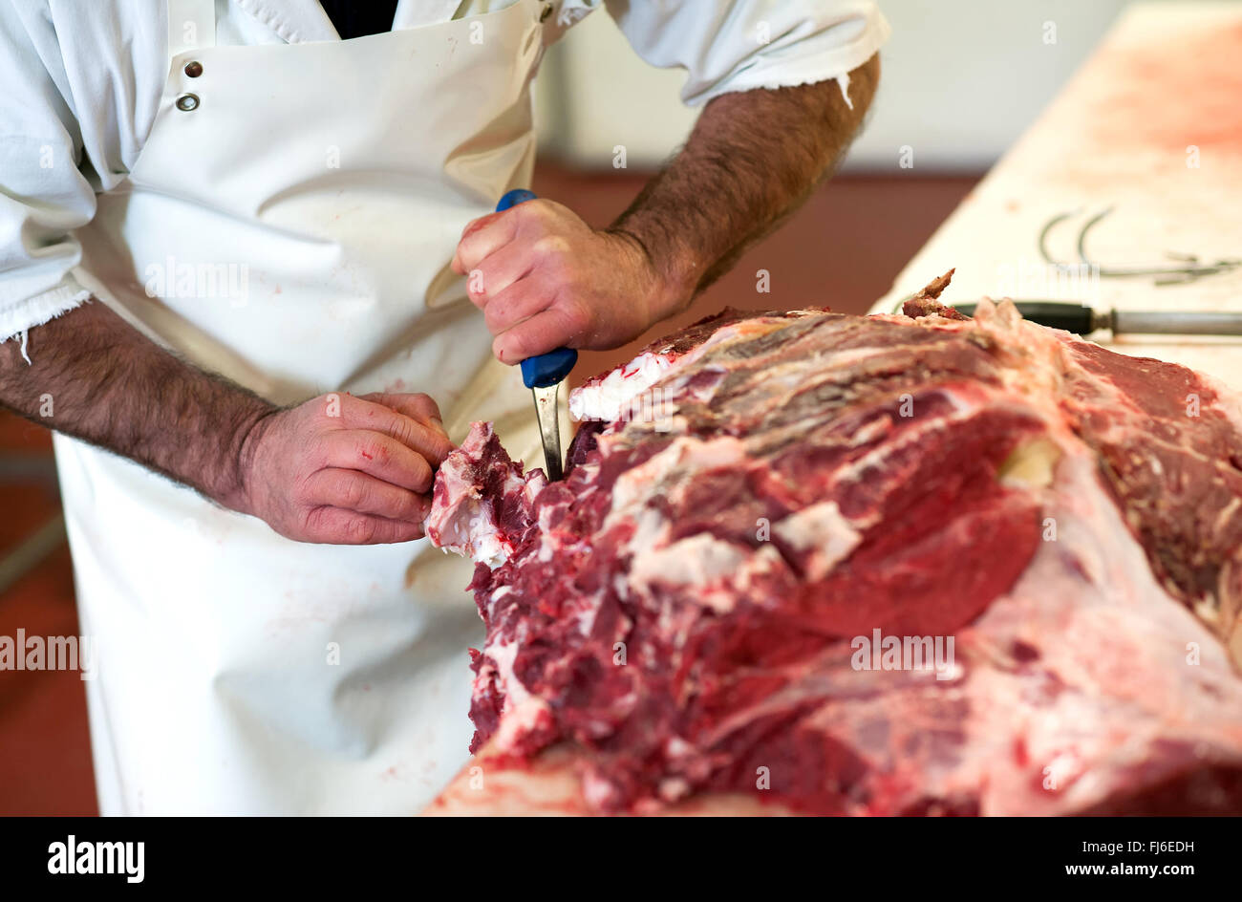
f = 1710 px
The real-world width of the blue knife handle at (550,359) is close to 1.2 in.
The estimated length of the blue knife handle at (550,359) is 4.7 in.
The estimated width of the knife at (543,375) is 1.2 in.
